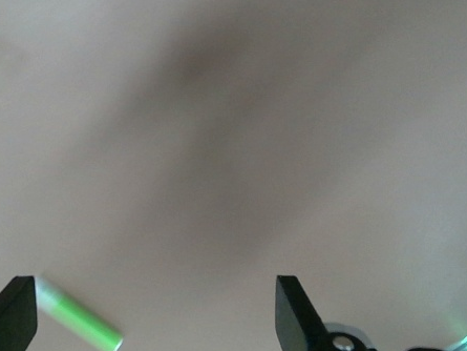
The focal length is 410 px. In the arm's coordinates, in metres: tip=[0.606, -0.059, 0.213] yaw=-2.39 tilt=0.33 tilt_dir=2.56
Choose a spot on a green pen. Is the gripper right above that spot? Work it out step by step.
Green pen: pixel (80, 325)
Where the gripper would land: (150, 105)
Error right in the image ~ -0.089 m
Error up in the image ~ -0.246 m
Image right, in the arm's axes = (cos(yaw), sin(yaw)) = (cos(-2.39), sin(-2.39)) = (-0.731, -0.683)
Image up, in the arm's axes = (-sin(yaw), cos(yaw)) = (0.683, -0.731)
Move = error right * image right + error up * image up = -0.089 * (-0.731, -0.683) + (-0.246) * (0.683, -0.731) = (-0.103, 0.241) m
New position = tip + move = (0.606, -0.059) + (-0.103, 0.241) = (0.503, 0.182) m
Distance to move = sqrt((-0.103)**2 + 0.241**2) = 0.262 m
Lined up (within 0.02 m)? 0.262 >= 0.02, so no
